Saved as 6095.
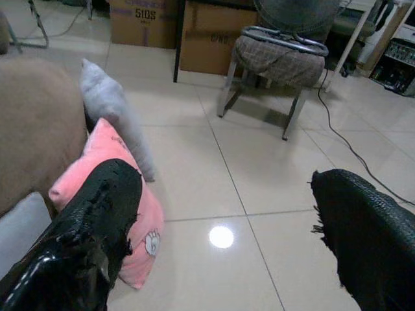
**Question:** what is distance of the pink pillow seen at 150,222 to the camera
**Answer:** ~68.3 centimetres.

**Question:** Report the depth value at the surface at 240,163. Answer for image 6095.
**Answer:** ~111.4 centimetres.

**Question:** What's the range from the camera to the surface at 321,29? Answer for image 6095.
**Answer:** ~122.6 centimetres.

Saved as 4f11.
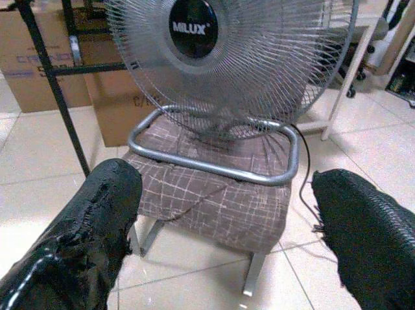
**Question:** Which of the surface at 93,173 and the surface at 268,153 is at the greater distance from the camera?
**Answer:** The surface at 268,153.

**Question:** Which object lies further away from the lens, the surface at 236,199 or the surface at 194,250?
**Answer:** The surface at 194,250.

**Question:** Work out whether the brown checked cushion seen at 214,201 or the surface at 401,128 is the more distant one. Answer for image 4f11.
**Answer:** The surface at 401,128.

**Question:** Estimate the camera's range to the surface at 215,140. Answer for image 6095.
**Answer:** ~121.1 centimetres.

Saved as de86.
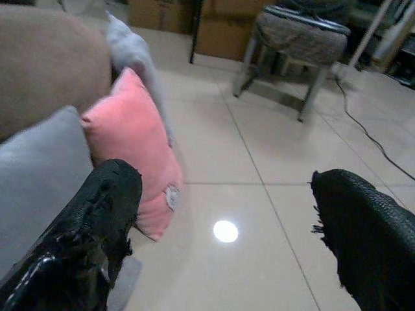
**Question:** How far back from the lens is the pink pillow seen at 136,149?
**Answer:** ~55.7 centimetres.

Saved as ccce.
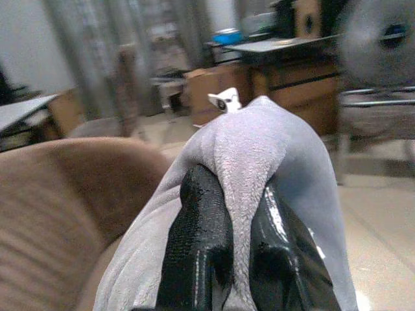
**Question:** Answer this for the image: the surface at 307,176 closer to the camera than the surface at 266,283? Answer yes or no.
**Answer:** No.

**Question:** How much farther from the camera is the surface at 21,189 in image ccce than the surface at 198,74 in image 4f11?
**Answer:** 17.5 centimetres.

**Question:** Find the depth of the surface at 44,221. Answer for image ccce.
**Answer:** ~62.7 centimetres.

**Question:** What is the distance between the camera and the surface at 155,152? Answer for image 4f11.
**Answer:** ~58.9 centimetres.

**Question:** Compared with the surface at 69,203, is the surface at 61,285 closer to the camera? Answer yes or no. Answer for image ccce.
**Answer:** Yes.

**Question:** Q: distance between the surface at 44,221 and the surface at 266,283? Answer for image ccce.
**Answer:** ~70.7 centimetres.

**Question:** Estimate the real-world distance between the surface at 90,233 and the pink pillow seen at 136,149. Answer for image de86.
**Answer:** ~51.0 centimetres.

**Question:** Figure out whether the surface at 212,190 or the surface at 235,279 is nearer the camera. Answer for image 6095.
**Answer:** The surface at 235,279.

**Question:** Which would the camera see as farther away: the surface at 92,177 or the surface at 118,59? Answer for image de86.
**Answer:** The surface at 118,59.

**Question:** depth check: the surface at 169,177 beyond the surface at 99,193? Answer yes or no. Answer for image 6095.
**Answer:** Yes.

